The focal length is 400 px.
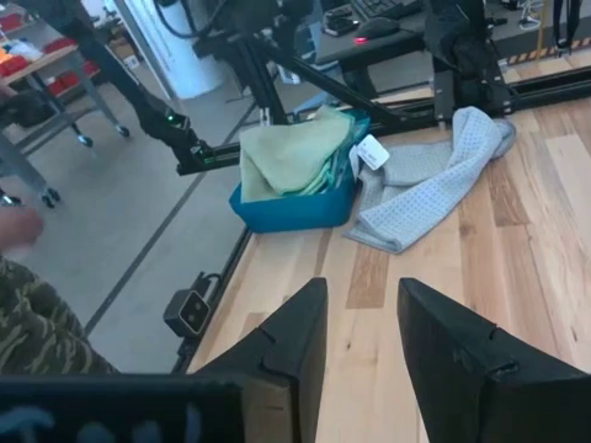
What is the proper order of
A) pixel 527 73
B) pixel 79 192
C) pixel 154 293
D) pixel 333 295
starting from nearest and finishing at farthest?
pixel 333 295 → pixel 527 73 → pixel 154 293 → pixel 79 192

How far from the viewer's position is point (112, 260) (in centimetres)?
256.0

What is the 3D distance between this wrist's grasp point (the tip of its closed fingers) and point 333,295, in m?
0.389

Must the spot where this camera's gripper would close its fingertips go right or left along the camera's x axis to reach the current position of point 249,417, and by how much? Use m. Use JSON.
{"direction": "left", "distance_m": 0.023}

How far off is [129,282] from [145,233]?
47.8 centimetres

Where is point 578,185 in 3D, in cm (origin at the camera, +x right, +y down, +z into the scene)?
(35.7, -4.6, 47.7)

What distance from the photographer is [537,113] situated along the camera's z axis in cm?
62.9

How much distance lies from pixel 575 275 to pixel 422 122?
0.409 m

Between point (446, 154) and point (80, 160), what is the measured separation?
179.76 inches

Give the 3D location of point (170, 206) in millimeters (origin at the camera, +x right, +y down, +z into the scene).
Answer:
(-870, -108, 2873)

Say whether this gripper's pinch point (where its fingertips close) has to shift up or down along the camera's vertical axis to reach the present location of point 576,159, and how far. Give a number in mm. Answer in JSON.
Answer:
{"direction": "up", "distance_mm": 104}

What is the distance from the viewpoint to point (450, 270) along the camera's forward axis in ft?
1.481

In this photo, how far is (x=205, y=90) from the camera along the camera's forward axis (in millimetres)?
4621

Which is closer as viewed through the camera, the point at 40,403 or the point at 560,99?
the point at 40,403

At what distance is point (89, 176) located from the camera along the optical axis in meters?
3.934

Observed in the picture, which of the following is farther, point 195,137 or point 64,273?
point 64,273

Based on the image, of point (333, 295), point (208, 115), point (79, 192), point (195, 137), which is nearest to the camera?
point (333, 295)

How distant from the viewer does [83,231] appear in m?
3.043

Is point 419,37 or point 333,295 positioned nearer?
point 333,295

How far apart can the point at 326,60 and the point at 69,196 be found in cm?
337.6

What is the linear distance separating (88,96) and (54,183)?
3.110 ft

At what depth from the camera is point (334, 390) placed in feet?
1.288

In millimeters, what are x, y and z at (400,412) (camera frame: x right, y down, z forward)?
(95, 172, 351)

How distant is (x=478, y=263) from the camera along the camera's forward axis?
0.442 metres

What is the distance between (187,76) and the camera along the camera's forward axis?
451.3 cm

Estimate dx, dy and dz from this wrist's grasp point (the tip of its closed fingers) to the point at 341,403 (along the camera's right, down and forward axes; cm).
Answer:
(2.7, 15.5, 27.2)

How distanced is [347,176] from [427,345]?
530mm
